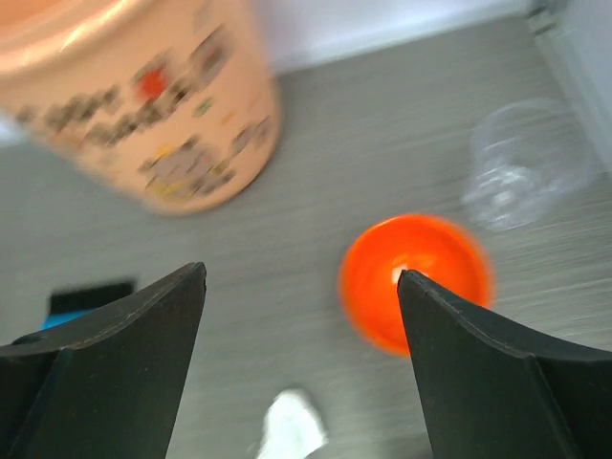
Depth of pixel (202,296) from the viewer (mm)? Format: JSON
Answer:
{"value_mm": 147}
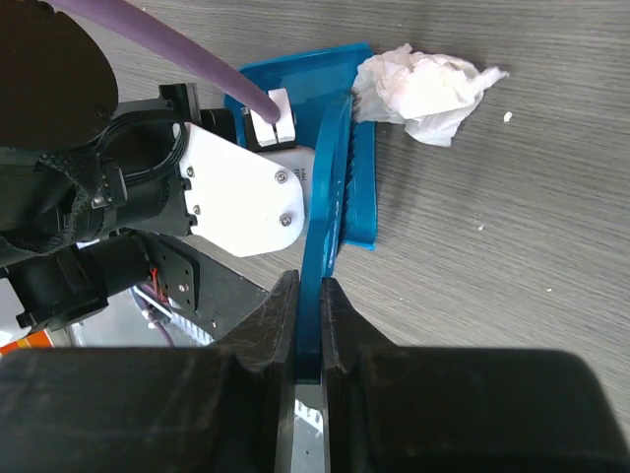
Depth of pixel (450,150) from the viewer (mm)? Format: JSON
Answer:
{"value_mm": 216}
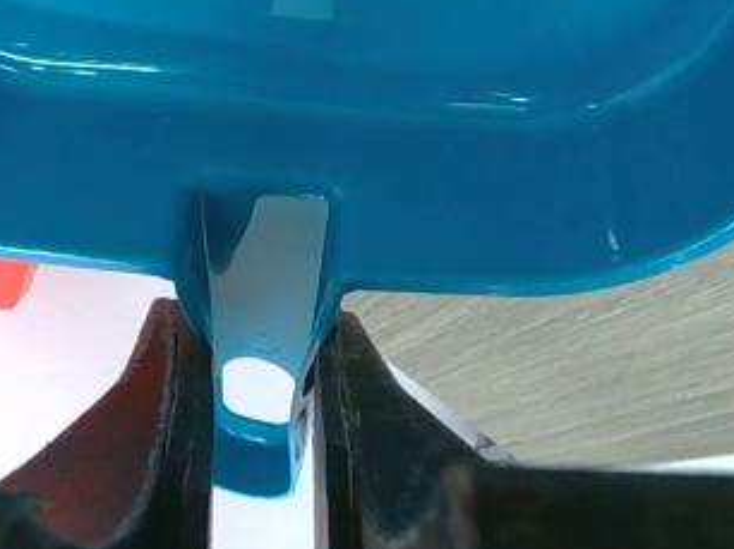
Depth of pixel (704,65) from the viewer (mm)? Format: JSON
Answer:
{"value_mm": 106}
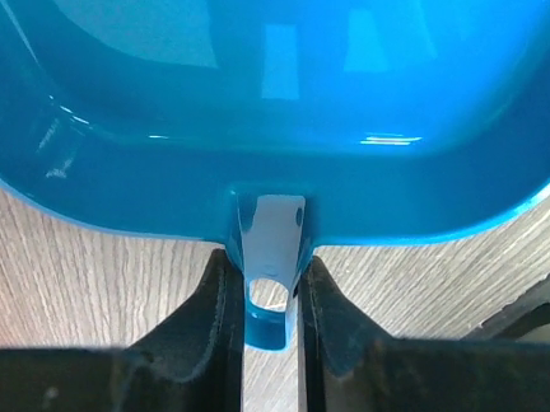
Depth of pixel (105,332) from the viewer (mm)? Format: JSON
Answer:
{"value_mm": 217}
